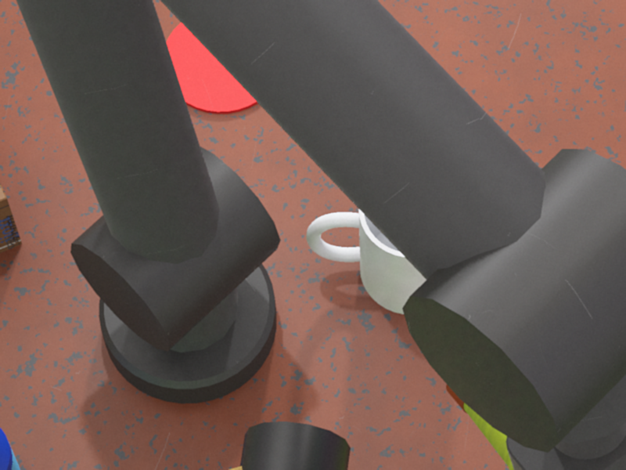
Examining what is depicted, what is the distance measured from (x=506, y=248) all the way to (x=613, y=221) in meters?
0.05

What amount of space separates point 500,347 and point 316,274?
0.65 m

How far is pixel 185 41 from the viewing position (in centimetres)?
167.3

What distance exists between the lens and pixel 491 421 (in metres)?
1.02

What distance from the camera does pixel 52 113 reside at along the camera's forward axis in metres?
1.65

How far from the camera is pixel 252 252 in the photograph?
4.741 feet

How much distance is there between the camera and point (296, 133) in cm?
100.7

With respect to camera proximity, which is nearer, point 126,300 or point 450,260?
point 450,260

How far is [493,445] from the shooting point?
1.28 m

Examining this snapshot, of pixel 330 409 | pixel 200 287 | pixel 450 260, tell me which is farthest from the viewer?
pixel 330 409

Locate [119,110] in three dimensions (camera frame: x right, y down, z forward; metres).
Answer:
(-0.110, -0.070, 1.273)

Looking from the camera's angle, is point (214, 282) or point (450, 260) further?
point (214, 282)

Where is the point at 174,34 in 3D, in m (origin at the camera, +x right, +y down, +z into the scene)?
(-0.103, -0.150, 1.676)

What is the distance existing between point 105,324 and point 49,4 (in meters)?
0.40

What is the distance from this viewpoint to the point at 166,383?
1522 mm

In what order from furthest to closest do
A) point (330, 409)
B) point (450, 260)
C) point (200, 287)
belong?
point (330, 409)
point (200, 287)
point (450, 260)

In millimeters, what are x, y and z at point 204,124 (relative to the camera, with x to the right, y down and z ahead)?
(-80, -81, 1646)

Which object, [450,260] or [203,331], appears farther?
[203,331]

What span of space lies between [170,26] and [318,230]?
0.24 meters

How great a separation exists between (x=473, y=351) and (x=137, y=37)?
350mm

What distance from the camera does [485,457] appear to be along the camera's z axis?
1.53 metres

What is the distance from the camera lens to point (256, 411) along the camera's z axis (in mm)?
1547

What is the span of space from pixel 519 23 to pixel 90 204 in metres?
0.35
